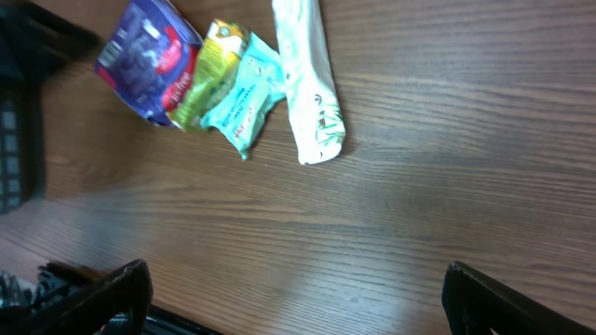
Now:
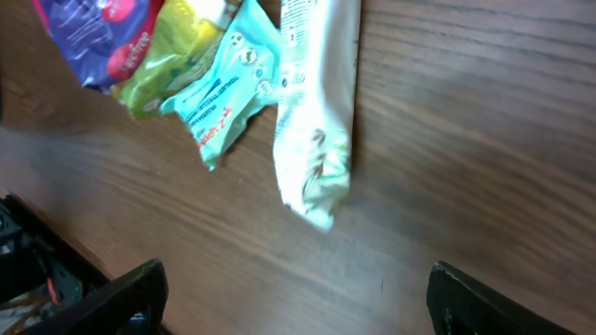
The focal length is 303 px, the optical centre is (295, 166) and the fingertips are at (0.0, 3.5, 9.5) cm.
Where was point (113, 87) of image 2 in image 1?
[167, 113]
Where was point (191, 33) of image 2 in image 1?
[221, 62]
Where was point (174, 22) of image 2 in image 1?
[208, 59]
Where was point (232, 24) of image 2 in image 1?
[245, 54]
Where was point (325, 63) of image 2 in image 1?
[312, 55]
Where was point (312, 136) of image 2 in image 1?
[314, 98]
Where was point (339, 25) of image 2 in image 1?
[314, 34]
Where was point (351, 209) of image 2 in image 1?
[350, 155]
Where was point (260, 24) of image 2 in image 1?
[263, 50]
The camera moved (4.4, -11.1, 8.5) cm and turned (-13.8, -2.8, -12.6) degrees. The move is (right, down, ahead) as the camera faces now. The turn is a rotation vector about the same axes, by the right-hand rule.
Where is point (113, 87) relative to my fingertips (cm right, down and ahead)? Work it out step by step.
Same point in image 1: (167, 113)
Lens distortion: small
With the camera's turn undone = (167, 113) rotated by (13.8, 2.8, 12.6) degrees = (198, 7)
Disparity in x = 198 - 113 = 85 px
Pixels from centre = 198 - 295 = -97 px
Depth = (focal length * move right - pixels from centre * move ahead) / disparity = (303 * 4.4 - (-97) * 8.5) / 85 = (1333.2 - (-824.5)) / 85 = 2157.7 / 85 = 25.4 cm
Right of the camera ≈ -15.5 cm
Down from the camera ≈ -6.7 cm
Offset = (right, down, depth) - fingertips = (-15.5, -6.7, 25.4) - (0.0, 3.5, 9.5) = (-15.5, -10.2, 15.9) cm
Is that point where the fingertips would close? no
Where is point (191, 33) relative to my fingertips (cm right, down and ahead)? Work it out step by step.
Same point in image 1: (221, 62)
Lens distortion: small
With the camera's turn undone = (221, 62) rotated by (13.8, 2.8, 12.6) degrees = (264, -41)
Disparity in y = -41 - 33 = -74 px
Pixels from centre = -41 - 166 = -207 px
Depth = (focal length * move down - pixels from centre * move ahead) / disparity = (303 * (-11.1) - (-207) * 8.5) / (-74) = (-3363.3 - (-1759.5)) / (-74) = -1603.8 / (-74) = 21.7 cm
Right of the camera = (x - centre x) * depth / focal length = (191 - 295) * 21.7 / 303 = -7.4 cm
Down from the camera = (y - centre y) * depth / focal length = (33 - 166) * 21.7 / 303 = -9.5 cm
Offset = (right, down, depth) - fingertips = (-7.4, -9.5, 21.7) - (0.0, 3.5, 9.5) = (-7.4, -13.0, 12.2) cm
Is that point where the fingertips would close? no
